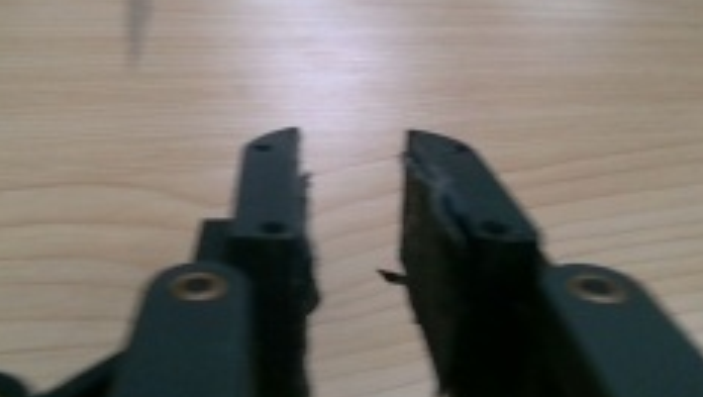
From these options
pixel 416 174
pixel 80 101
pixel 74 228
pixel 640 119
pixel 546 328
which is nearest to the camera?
pixel 546 328

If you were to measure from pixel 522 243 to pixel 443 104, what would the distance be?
149 millimetres

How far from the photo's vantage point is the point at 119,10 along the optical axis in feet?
0.789

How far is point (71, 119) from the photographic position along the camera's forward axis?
0.630ft

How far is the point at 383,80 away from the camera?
0.228m

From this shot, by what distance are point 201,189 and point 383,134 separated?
60 mm

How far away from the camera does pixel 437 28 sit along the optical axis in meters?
0.259

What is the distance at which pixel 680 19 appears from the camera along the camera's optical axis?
0.289 m

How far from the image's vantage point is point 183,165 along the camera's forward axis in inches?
7.26

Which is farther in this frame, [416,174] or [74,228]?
[74,228]

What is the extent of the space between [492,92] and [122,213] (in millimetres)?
132

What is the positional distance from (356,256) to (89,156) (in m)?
0.081

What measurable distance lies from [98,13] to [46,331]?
0.140m

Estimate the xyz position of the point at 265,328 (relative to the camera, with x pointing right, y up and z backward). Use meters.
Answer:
(-0.011, -0.016, -0.080)

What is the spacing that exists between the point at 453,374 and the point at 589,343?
2.4 centimetres

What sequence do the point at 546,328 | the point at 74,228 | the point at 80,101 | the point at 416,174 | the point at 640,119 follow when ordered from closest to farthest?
the point at 546,328
the point at 416,174
the point at 74,228
the point at 80,101
the point at 640,119

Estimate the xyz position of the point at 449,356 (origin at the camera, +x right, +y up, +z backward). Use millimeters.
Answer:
(12, -20, -85)

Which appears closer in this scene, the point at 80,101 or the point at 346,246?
the point at 346,246

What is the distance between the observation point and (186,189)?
178mm

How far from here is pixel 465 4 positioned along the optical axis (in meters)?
0.275

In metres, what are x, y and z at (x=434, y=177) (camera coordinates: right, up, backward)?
(0.011, 0.003, -0.094)

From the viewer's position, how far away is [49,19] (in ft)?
0.755

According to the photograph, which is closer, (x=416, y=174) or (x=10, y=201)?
(x=416, y=174)
